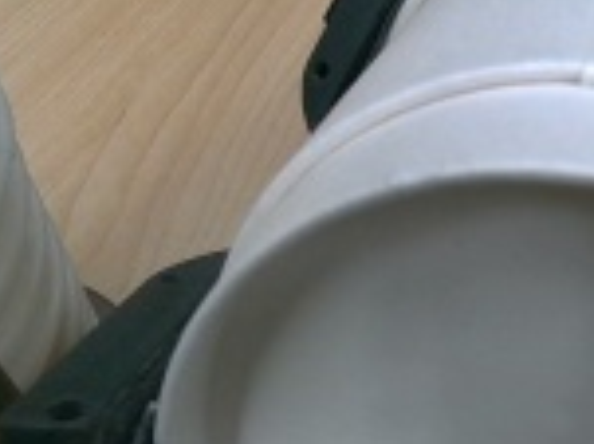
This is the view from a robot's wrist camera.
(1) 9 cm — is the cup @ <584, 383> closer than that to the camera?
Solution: Yep.
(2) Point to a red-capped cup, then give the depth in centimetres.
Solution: No red-capped cup visible.
